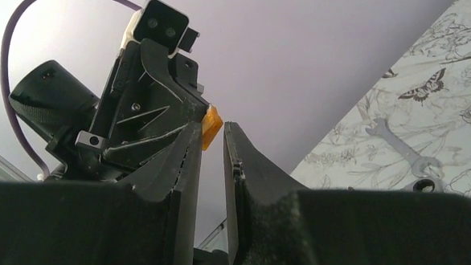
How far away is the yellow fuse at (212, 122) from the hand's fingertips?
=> Looks like 0.6cm.
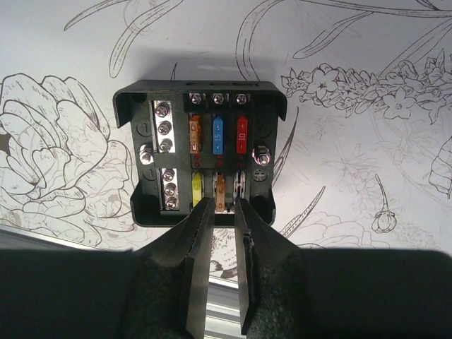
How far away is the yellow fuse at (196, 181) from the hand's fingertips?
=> Looks like 2.3cm.
